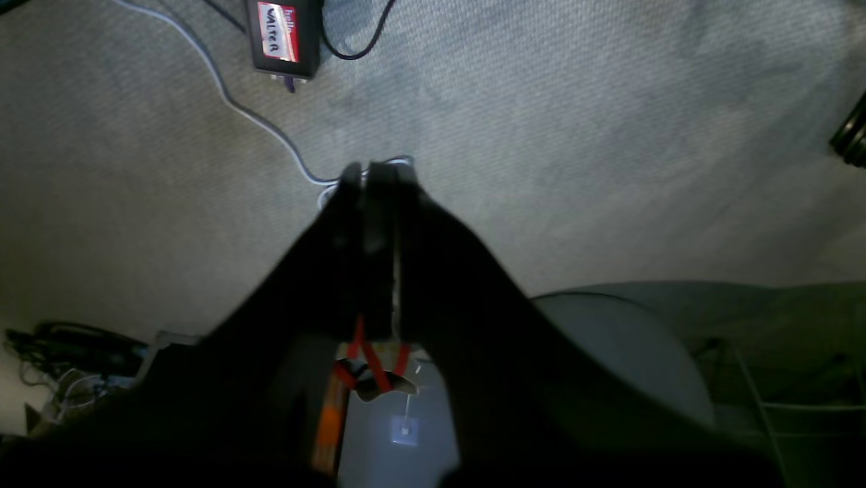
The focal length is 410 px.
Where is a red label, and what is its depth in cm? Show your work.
Location: (281, 32)
Edges: (261, 34), (298, 29)
Span in the image = sqrt((298 - 261)**2 + (34 - 29)**2) = 37 px
Real span ~ 5.4 cm
Depth = focal length * real span / span in the image = 410 * 5.4 / 37 = 59.8 cm
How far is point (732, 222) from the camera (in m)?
0.853
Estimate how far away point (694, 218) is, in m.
0.855
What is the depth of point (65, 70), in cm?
71.3
